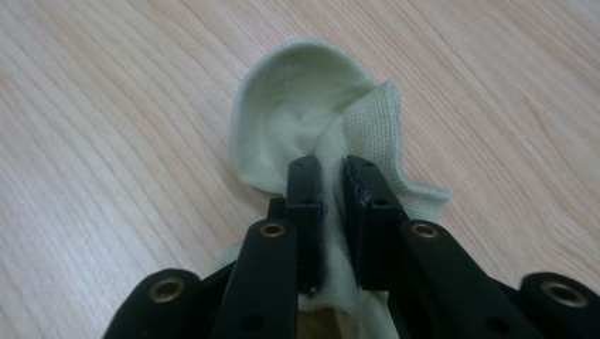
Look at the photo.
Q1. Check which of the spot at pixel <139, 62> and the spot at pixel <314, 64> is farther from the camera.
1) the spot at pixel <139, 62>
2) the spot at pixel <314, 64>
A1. 1) the spot at pixel <139, 62>

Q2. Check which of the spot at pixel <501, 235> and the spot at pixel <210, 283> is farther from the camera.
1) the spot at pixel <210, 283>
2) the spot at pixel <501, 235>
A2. 2) the spot at pixel <501, 235>

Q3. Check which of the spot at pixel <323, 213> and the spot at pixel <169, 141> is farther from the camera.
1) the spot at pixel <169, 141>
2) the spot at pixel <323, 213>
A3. 1) the spot at pixel <169, 141>

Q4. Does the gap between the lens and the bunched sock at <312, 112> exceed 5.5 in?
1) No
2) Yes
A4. 1) No

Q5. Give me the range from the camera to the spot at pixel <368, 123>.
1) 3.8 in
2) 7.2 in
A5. 1) 3.8 in

